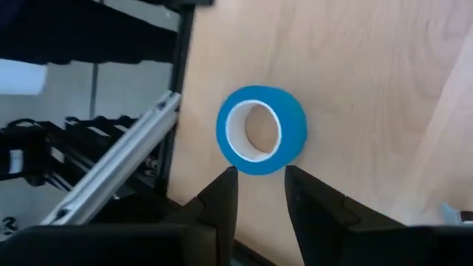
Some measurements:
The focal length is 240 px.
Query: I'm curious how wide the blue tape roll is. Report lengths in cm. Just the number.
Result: 6.3
